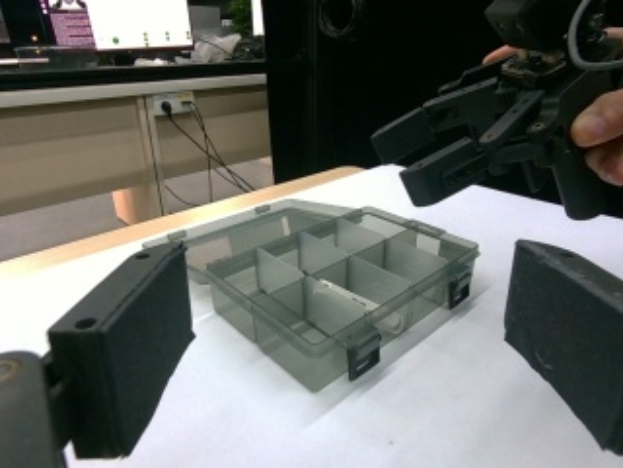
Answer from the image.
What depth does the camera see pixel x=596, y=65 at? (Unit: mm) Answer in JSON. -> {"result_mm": 196}
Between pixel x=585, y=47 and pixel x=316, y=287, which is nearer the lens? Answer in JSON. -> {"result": "pixel x=585, y=47"}
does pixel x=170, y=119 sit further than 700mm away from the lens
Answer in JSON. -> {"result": true}
